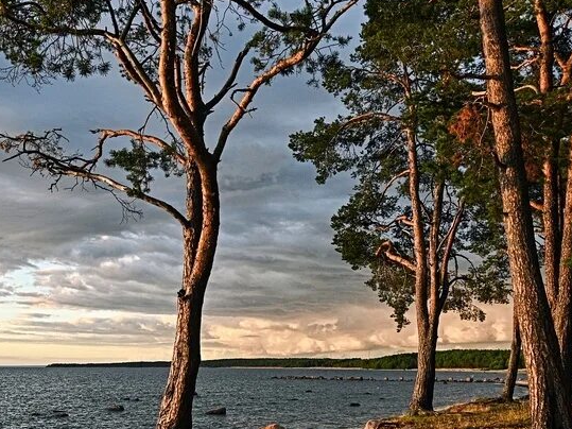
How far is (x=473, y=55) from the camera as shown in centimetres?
1536

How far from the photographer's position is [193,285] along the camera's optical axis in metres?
10.1

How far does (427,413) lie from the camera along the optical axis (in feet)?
57.2

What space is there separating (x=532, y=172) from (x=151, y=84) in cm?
1100

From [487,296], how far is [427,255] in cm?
448

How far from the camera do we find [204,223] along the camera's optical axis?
10.3 m

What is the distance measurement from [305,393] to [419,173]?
5305 centimetres

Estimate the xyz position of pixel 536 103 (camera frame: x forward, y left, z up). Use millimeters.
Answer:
(12972, -5405, 2314)

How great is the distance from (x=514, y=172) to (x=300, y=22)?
192 inches

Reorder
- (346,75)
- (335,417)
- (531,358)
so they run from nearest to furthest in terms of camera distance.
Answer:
(531,358) → (346,75) → (335,417)

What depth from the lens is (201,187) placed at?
35.0 feet

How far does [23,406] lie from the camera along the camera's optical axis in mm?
50111

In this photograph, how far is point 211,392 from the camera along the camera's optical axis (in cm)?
7088

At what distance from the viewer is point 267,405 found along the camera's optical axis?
4998 centimetres

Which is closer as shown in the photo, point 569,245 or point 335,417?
point 569,245

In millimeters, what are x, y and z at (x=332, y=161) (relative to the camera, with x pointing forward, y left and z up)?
(20889, -1642, 1758)

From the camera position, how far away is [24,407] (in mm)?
48967

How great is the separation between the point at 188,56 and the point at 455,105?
15.8 feet

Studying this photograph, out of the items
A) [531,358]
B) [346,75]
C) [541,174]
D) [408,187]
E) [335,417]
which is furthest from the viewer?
[335,417]

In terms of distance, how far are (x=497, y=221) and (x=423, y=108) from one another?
9.73 meters

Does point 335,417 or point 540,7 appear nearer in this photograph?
point 540,7

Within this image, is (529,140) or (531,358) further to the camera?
(529,140)

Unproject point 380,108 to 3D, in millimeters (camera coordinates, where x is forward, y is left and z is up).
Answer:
(20921, -3297, 3581)
